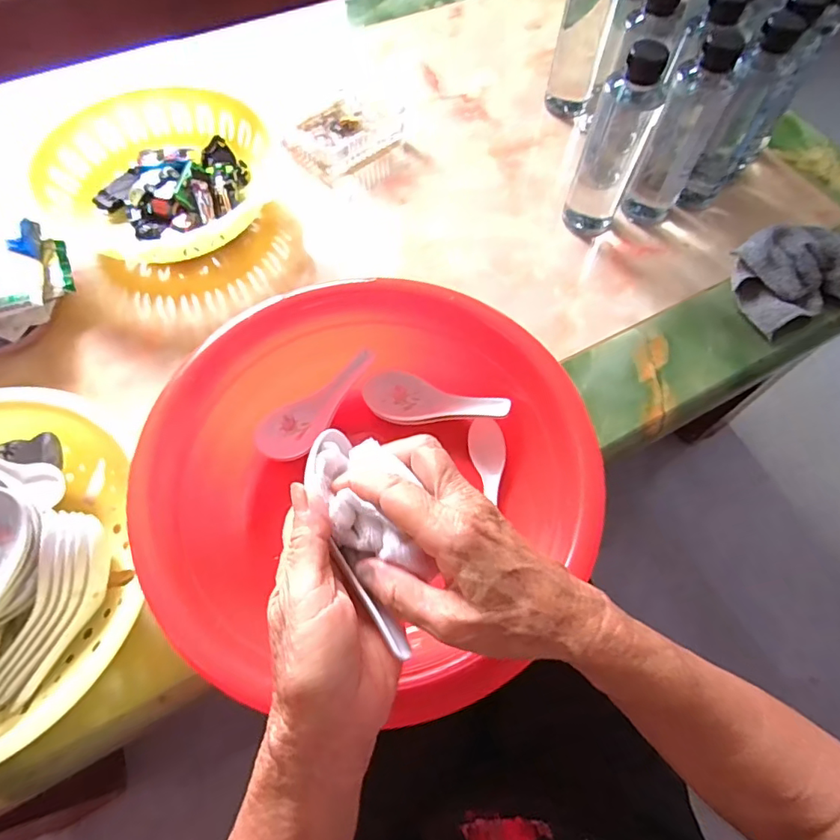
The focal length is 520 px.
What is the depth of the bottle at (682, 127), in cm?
50.9
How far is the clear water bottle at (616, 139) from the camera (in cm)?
48.9
